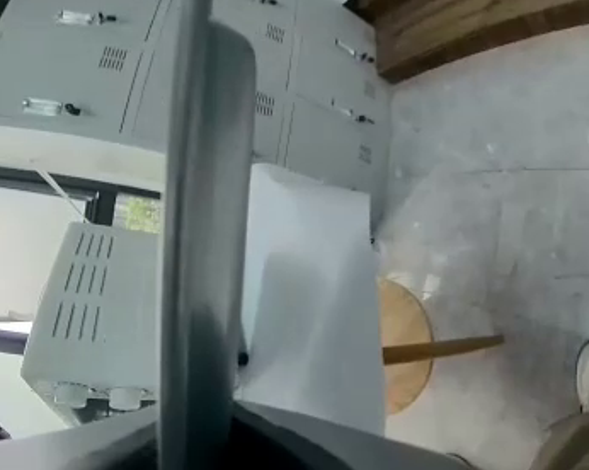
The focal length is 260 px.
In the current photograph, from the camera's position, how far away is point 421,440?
689 millimetres

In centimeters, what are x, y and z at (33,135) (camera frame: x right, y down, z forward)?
(-62.7, -29.3, 42.3)

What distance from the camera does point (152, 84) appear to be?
0.57 metres

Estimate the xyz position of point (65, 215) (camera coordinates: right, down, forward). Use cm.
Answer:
(-127.5, -16.3, 109.2)

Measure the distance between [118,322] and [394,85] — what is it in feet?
4.33

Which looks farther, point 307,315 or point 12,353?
point 12,353

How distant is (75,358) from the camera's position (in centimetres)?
17.9

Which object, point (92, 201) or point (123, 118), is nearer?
point (123, 118)

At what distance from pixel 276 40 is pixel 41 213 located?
1429 millimetres

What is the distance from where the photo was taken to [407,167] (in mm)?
1008

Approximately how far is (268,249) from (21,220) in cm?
151.7

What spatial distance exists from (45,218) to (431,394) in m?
1.94

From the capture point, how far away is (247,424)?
0.07 meters

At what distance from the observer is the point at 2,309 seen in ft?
2.53

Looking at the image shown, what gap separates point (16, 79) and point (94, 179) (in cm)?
70.1

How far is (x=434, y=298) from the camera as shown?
32.53 inches

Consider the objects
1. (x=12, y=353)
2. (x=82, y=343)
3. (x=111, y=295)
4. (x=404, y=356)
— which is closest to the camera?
(x=82, y=343)

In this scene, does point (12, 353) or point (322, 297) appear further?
point (12, 353)

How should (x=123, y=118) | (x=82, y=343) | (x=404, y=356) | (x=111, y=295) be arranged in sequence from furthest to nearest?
(x=123, y=118) → (x=404, y=356) → (x=111, y=295) → (x=82, y=343)

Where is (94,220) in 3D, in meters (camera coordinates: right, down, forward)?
(-0.946, -0.103, 0.997)

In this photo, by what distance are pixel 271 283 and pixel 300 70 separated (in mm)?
820

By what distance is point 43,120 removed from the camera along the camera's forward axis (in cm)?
40.9

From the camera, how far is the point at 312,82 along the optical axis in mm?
865
